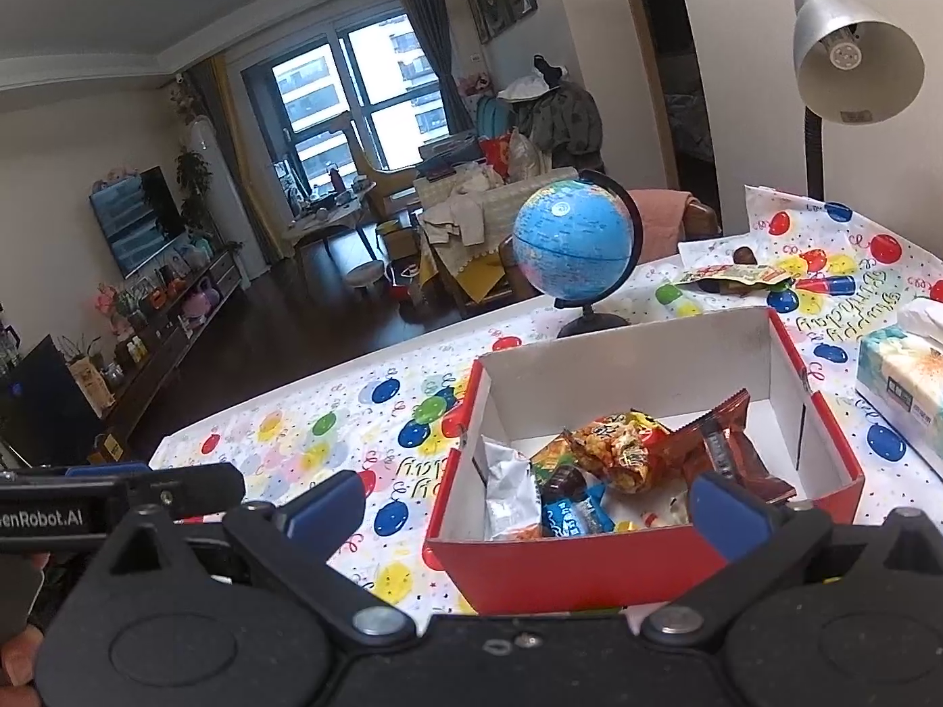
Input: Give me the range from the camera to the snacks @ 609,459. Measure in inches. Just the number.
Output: 15.3
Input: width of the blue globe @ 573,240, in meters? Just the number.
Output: 0.150
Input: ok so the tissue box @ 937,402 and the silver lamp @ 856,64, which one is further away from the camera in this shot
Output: silver lamp
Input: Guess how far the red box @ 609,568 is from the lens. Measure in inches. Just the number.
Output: 11.8
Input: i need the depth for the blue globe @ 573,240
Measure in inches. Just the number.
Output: 20.2
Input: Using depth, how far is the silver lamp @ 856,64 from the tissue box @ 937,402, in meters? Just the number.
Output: 0.334
